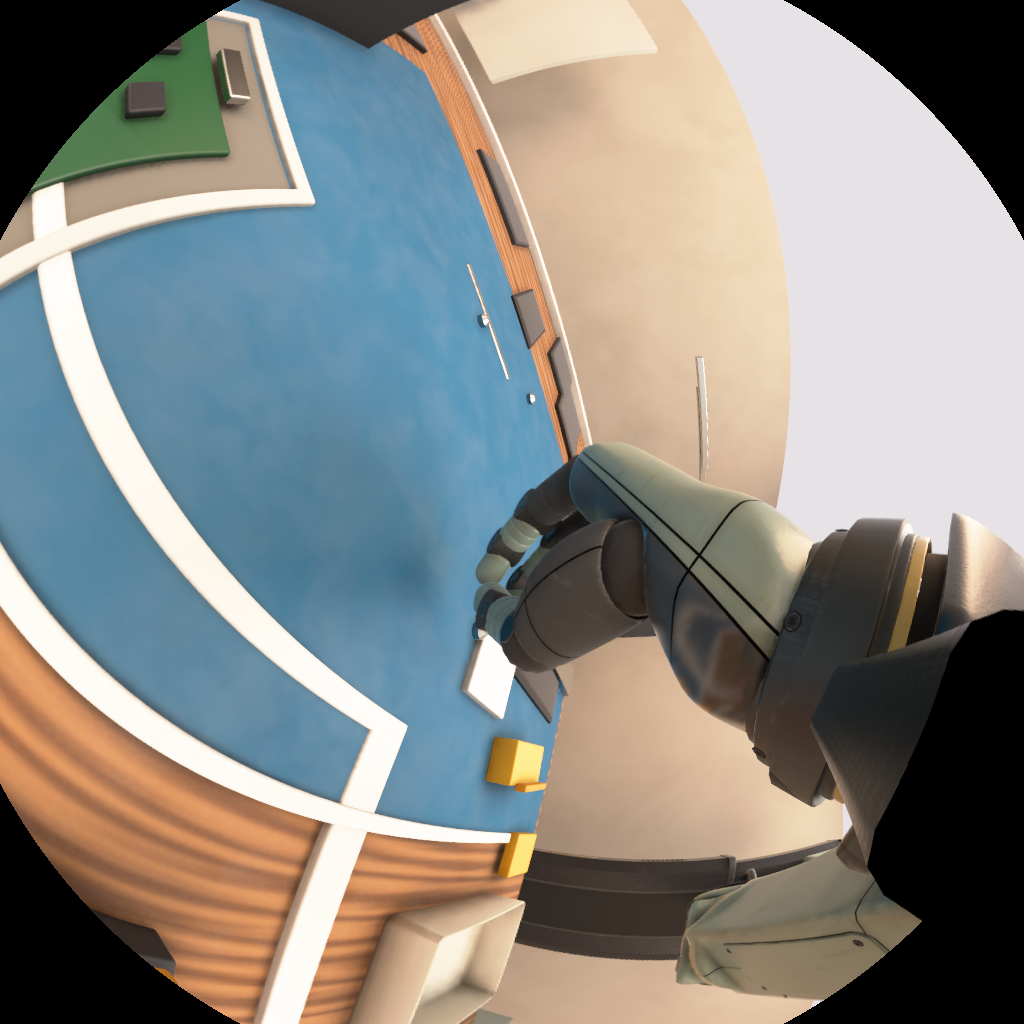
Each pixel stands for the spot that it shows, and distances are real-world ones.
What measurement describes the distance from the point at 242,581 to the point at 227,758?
72 millimetres

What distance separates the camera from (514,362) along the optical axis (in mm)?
434

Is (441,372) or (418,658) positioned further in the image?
(441,372)

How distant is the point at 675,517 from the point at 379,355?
0.636ft

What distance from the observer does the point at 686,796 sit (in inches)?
28.13

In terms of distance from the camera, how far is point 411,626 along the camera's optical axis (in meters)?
0.202

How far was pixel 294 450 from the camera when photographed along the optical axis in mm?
135

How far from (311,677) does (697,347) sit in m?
1.381

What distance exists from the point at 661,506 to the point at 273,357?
0.166m

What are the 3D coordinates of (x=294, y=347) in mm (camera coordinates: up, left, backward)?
(79, 105, -132)

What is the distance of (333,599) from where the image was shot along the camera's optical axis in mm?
150

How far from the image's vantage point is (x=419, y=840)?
16.6 centimetres

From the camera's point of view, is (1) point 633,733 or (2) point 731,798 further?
(1) point 633,733

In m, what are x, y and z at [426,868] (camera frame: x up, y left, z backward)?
(-0.272, 0.065, -0.161)

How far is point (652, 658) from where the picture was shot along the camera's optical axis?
1.147m

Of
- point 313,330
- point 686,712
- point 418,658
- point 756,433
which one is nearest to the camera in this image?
point 313,330

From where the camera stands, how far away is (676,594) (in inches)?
2.72

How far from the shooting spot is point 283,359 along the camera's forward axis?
12.7 cm

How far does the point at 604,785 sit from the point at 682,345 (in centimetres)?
152.2

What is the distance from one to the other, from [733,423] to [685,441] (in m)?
0.225

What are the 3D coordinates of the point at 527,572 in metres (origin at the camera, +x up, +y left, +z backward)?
(-0.036, -0.009, -0.204)

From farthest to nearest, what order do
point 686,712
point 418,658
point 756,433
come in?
point 756,433 > point 686,712 > point 418,658
